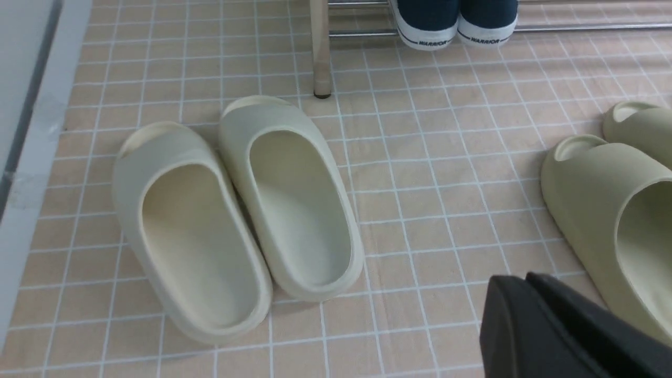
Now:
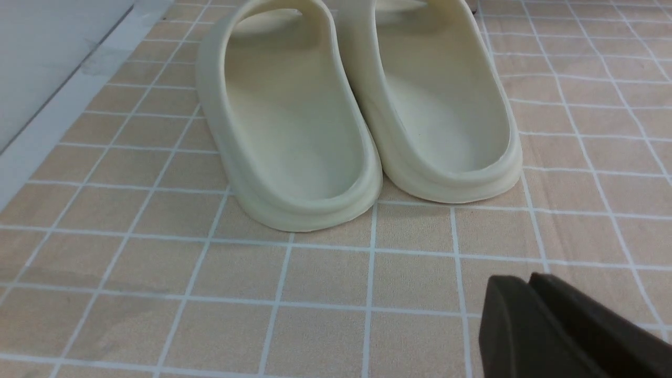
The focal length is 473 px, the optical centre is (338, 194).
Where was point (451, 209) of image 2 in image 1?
[320, 302]
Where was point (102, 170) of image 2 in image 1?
[64, 309]
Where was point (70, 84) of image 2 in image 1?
[7, 220]
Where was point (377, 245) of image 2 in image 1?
[273, 340]
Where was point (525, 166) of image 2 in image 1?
[366, 255]
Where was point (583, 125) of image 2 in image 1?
[405, 209]
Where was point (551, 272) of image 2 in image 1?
[379, 340]
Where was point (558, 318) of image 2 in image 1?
on the gripper
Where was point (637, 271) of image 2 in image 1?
[429, 330]
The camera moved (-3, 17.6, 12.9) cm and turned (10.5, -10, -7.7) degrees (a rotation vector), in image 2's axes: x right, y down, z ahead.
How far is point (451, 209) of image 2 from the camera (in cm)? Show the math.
Same point in image 1: (320, 302)
Lens distortion: small
With the camera's turn undone = (320, 302) rotated by (-10.5, 10, 7.7) degrees = (383, 401)
Parallax in y = 401 - 209 = 192 px
Pixels from centre = 401 - 194 = 207 px
Depth = (focal length · move down - pixels from centre · move ahead) / parallax = (473 · 17.6 - 207 · 12.9) / 192 = (8324.8 - 2670.3) / 192 = 5654.5 / 192 = 29.5 cm
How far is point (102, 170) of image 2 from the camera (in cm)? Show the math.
Same point in image 1: (64, 309)
Lens distortion: small
With the camera's turn undone = (64, 309) rotated by (-10.5, 10, 7.7) degrees = (136, 359)
Parallax in y = 359 - 170 = 189 px
Pixels from centre = 359 - 194 = 165 px
Depth = (focal length · move down - pixels from centre · move ahead) / parallax = (473 · 17.6 - 165 · 12.9) / 189 = (8324.8 - 2128.5) / 189 = 6196.3 / 189 = 32.8 cm
